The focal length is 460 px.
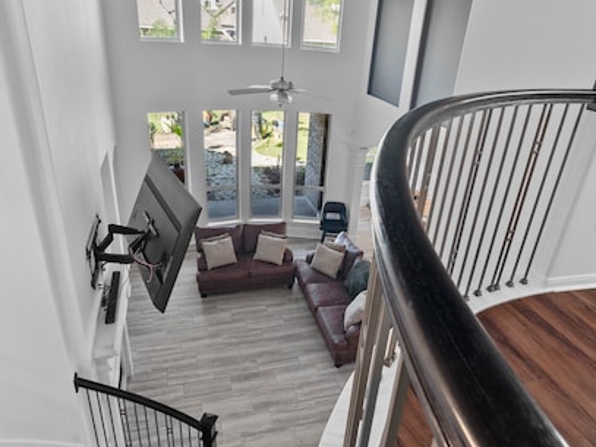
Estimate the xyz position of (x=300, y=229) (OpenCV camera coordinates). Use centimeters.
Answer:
(7, 13, 960)

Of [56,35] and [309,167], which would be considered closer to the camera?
[56,35]

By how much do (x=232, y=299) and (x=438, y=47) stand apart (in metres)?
4.74

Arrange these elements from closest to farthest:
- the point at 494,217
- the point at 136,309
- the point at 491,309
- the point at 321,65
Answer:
the point at 491,309 → the point at 494,217 → the point at 136,309 → the point at 321,65

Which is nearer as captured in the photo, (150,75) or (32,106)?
(32,106)

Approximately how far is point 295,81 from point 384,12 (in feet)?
6.12

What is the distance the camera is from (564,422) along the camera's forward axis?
5.36 ft

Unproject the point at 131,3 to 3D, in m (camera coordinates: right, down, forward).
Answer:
(-2.47, -3.26, 7.02)

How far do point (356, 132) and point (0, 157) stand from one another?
6.96 m

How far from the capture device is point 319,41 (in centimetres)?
823

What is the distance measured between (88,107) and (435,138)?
3937 millimetres

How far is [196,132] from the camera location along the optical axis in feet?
27.0

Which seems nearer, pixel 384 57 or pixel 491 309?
pixel 491 309

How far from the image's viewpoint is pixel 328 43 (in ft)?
27.1

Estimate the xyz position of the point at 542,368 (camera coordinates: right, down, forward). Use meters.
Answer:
(1.03, 0.61, 1.88)

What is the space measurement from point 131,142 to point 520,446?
8.12 m

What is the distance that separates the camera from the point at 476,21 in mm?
3537

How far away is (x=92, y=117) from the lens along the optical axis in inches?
188

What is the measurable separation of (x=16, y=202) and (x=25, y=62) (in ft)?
2.42

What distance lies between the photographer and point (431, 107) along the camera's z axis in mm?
1250

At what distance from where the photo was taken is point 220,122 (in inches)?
334

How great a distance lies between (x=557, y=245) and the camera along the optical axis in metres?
2.37

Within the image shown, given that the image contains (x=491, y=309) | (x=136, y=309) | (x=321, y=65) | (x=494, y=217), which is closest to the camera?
(x=491, y=309)
